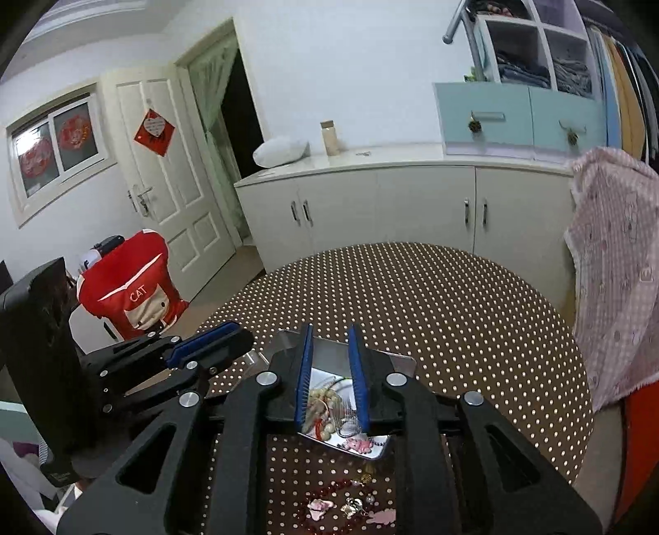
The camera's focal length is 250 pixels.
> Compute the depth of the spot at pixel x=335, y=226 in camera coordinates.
112.5 cm from the camera.
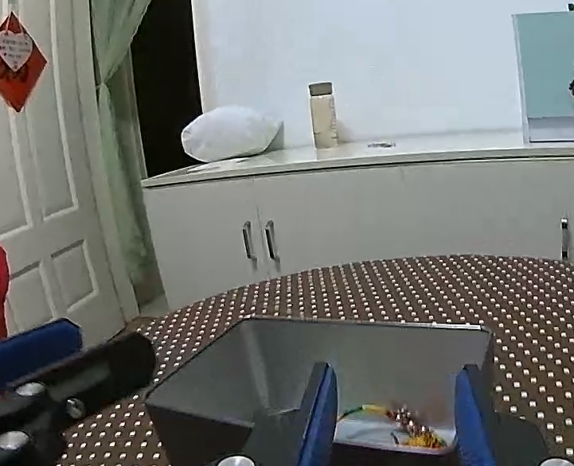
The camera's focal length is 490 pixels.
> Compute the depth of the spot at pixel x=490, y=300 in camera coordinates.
39.5 cm from the camera.
